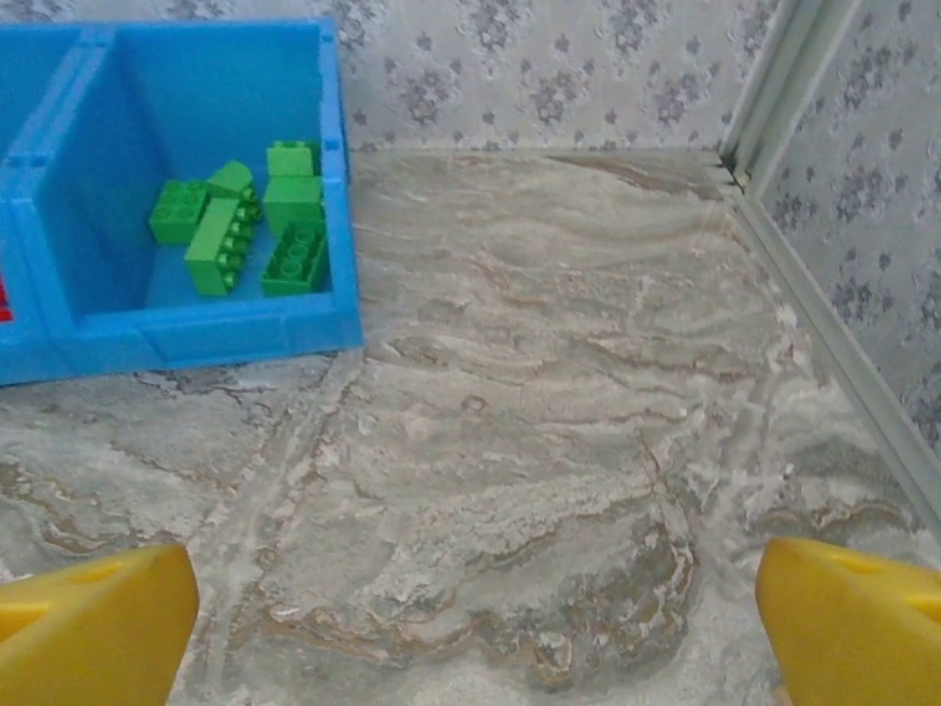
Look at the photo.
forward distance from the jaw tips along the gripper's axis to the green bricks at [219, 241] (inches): 11
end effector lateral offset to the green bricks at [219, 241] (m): left 0.16
